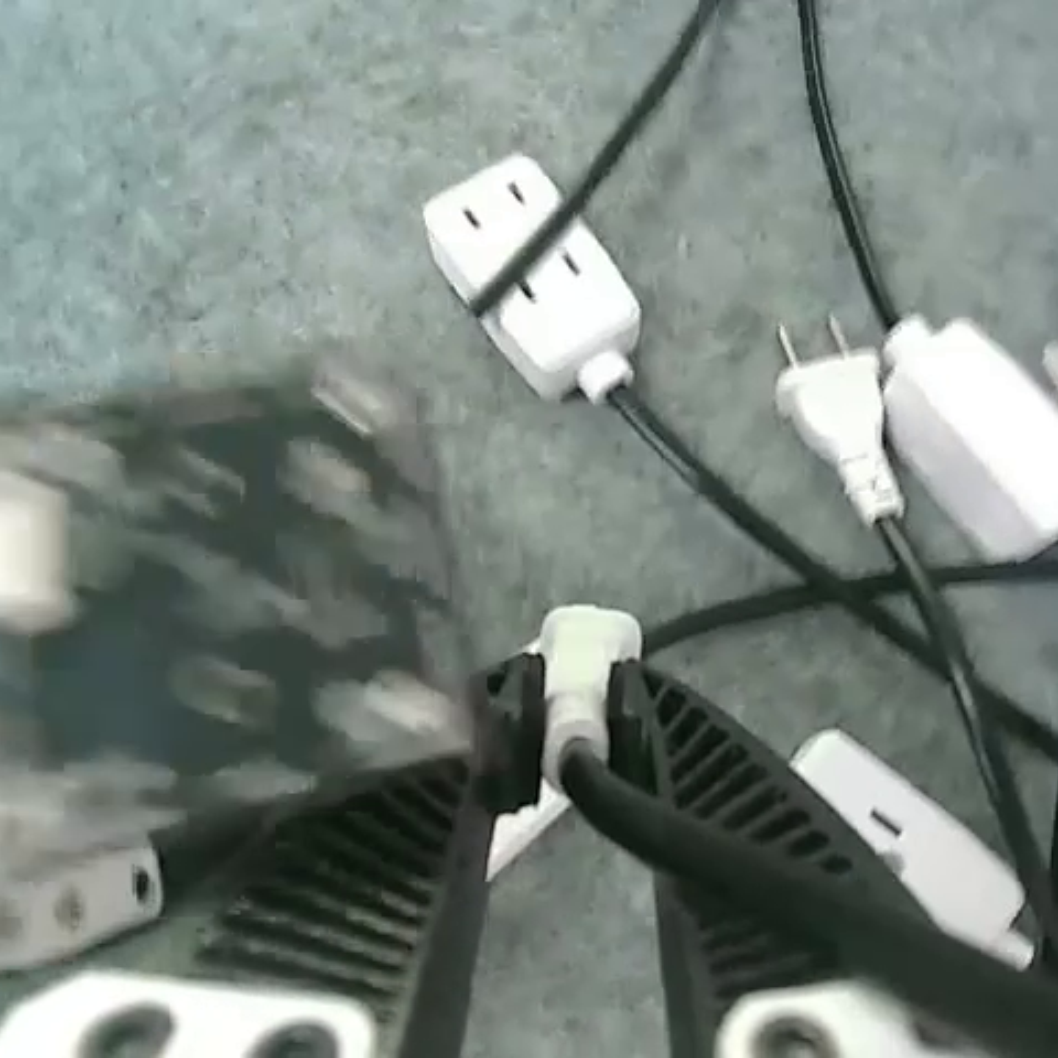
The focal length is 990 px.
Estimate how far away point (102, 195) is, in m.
0.24
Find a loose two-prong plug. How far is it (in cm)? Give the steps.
Pixel: (832, 408)
Edges: (797, 431), (882, 416)
Apparent size = √((882 − 797)² + (431 − 416)²) = 86 px
Physical size ≈ 1.9 cm
Depth = focal length × physical size / apparent size = 990 × 1.9 / 86 = 21.9 cm
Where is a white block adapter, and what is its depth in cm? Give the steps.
Pixel: (990, 439)
Edges: (925, 485), (1036, 385)
Apparent size = √((1036 − 925)² + (485 − 385)²) = 149 px
Physical size ≈ 3.2 cm
Depth = focal length × physical size / apparent size = 990 × 3.2 / 149 = 21.3 cm
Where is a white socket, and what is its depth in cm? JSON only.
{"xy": [530, 276], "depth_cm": 21.4}
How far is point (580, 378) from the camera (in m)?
0.22
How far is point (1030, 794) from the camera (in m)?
0.21
